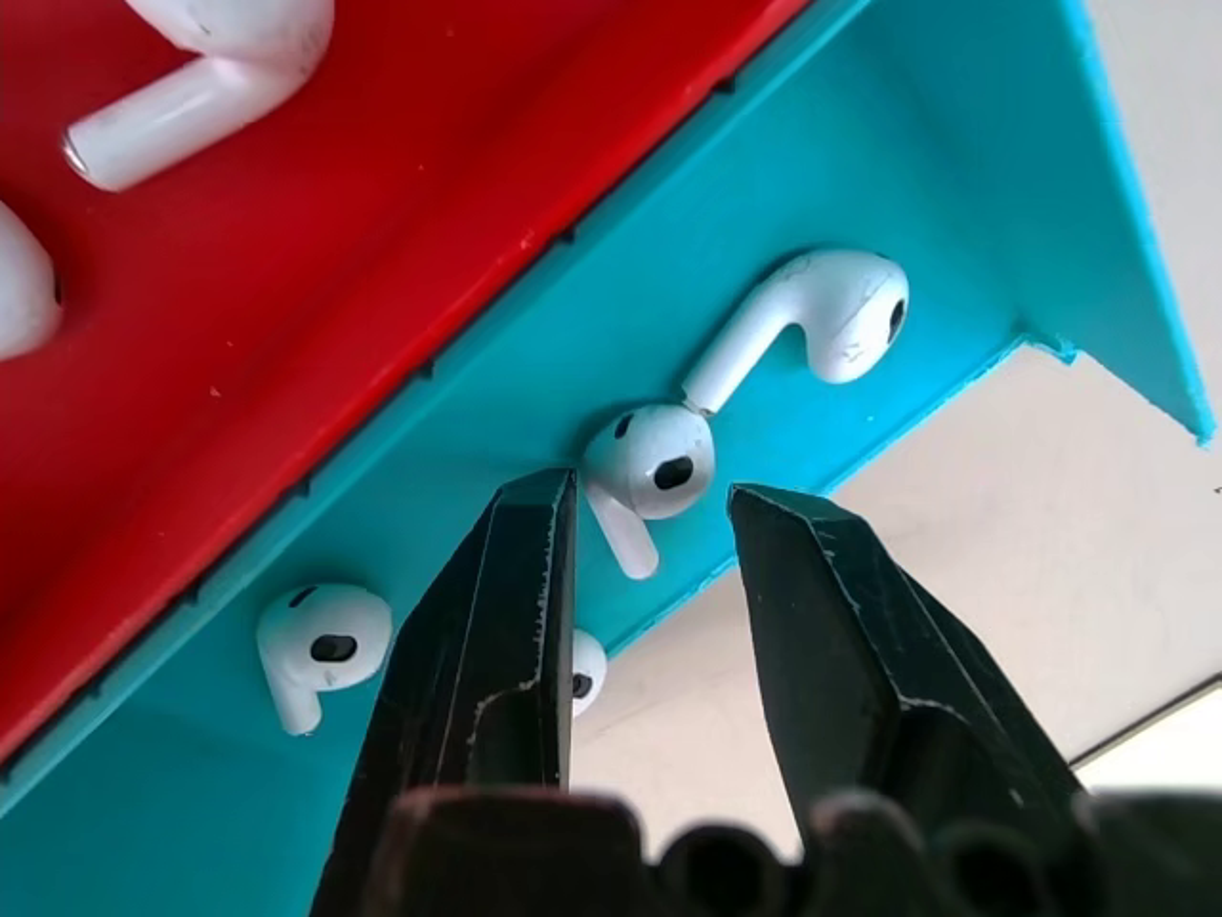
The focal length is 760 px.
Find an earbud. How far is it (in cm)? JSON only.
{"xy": [325, 635], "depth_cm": 10.2}
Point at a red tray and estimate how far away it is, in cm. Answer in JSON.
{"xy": [256, 295], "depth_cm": 8.5}
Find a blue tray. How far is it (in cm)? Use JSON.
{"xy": [940, 134], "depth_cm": 8.8}
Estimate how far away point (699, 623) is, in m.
0.136
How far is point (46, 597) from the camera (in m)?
0.095
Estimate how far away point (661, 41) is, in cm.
6.2
